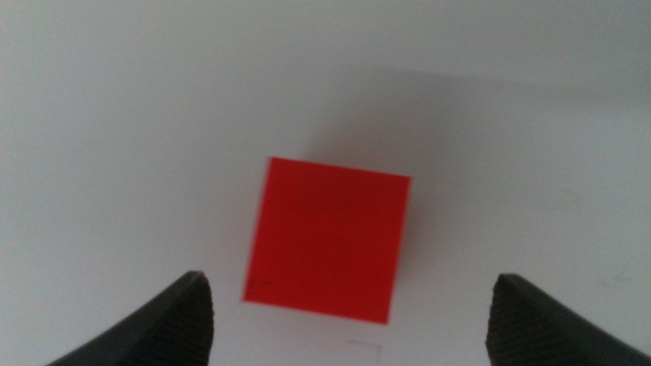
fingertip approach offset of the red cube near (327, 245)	1.7 inches
